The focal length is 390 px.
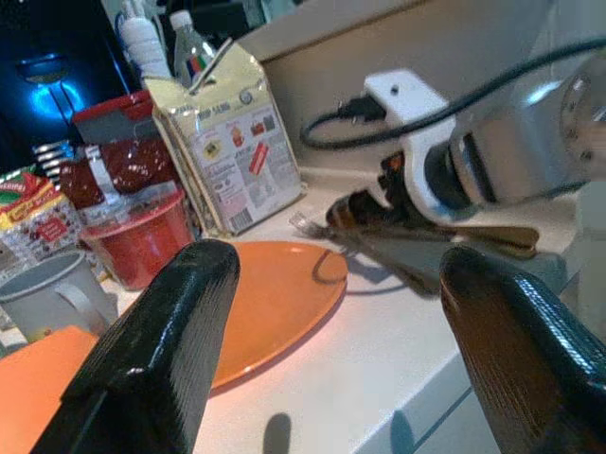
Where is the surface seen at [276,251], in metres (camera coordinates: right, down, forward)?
(-0.033, 0.028, 0.409)

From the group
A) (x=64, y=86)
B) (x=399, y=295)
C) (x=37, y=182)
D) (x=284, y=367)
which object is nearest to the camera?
(x=284, y=367)

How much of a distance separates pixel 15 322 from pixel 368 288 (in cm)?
31.2

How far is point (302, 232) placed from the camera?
0.450 m

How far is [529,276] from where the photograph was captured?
75 mm

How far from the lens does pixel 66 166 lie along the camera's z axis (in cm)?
51.4

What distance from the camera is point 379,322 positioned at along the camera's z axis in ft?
0.894

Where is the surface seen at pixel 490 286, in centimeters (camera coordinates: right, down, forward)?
(3.7, 1.2, 7.8)

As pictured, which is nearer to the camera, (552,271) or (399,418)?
(399,418)

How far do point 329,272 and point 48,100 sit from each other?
523 mm

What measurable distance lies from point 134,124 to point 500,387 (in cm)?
58.5

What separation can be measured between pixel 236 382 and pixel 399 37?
1.060 ft

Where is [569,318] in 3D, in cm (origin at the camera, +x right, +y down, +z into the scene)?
(4.5, 1.6, 6.5)

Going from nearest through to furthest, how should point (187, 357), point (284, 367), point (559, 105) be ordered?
point (187, 357) < point (559, 105) < point (284, 367)

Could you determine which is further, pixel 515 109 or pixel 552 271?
pixel 552 271

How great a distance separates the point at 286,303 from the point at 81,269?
197 mm

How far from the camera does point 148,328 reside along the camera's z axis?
2.47 inches

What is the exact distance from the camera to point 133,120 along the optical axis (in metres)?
0.550

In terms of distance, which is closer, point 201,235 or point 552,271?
point 552,271

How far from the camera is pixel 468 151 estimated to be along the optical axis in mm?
218

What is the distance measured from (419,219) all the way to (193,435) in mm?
226

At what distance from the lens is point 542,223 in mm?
311

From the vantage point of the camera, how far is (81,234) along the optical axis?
1.482ft
